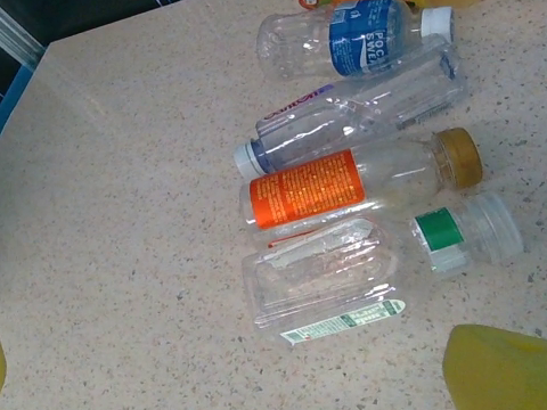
Q1. Imagine a barrier running down the left edge of the frame. Which would be nearer to it sideways, the green label near (438, 227) or the orange label near (324, 185)?
A1. The orange label.

Q2. If the image's left-right axis were reversed, which side of the green label near (438, 227) would the orange label near (324, 185) be on: left or right?
A2. Right.

